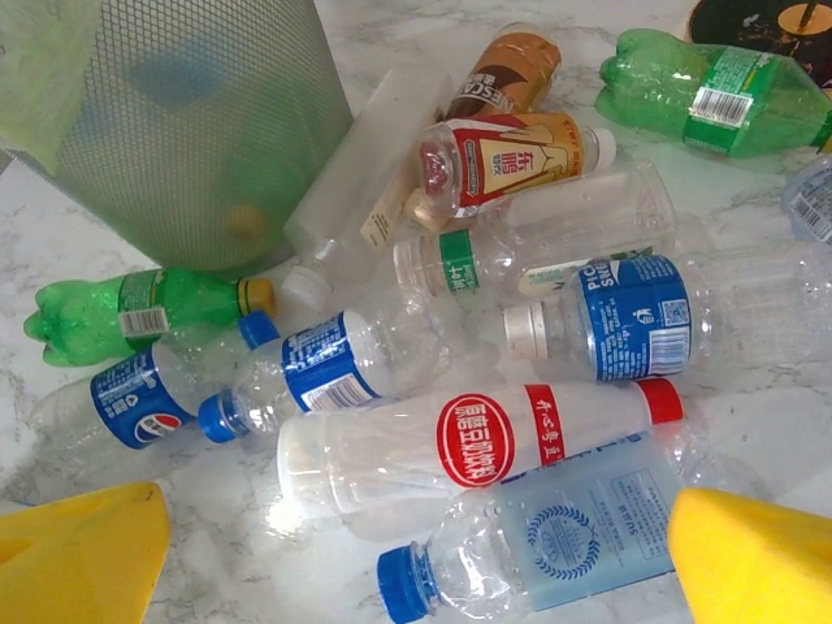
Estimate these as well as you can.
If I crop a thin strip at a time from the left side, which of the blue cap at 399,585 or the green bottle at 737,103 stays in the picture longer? the green bottle
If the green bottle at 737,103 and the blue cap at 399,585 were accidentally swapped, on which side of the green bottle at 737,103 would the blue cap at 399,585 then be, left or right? right
